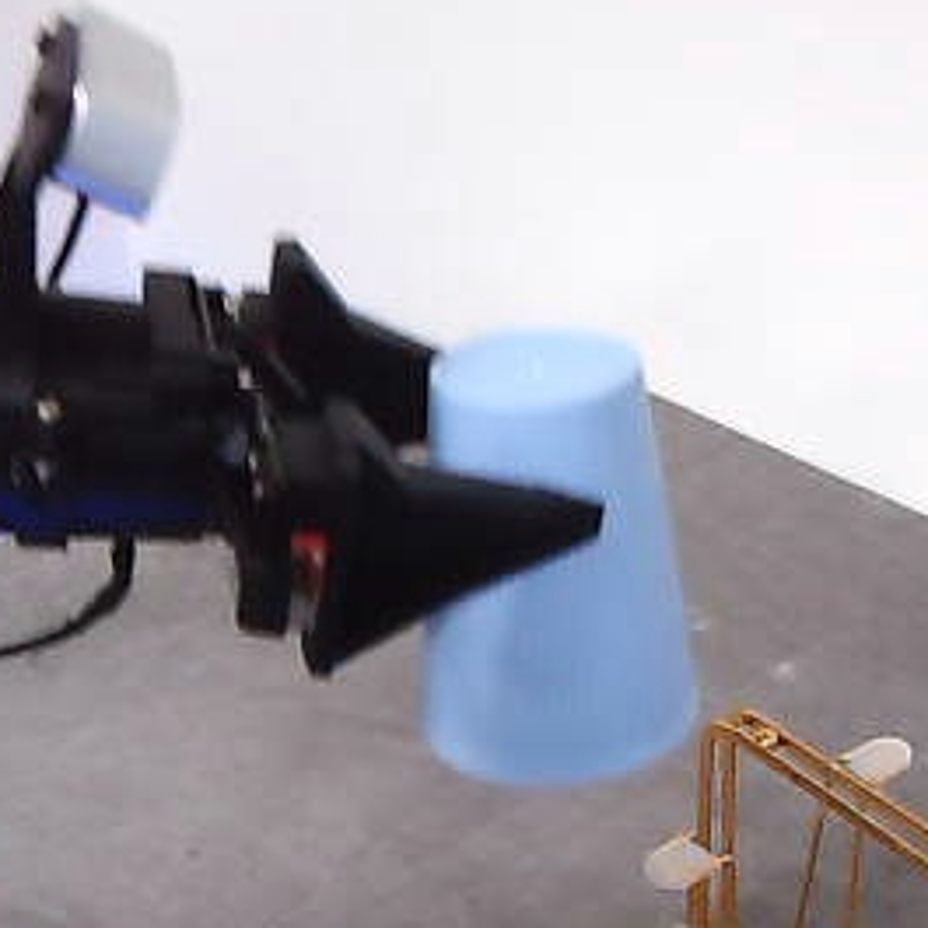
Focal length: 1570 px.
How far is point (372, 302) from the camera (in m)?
1.355
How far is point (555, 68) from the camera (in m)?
1.077
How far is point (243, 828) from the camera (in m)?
0.769
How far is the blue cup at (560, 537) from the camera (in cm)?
43.1
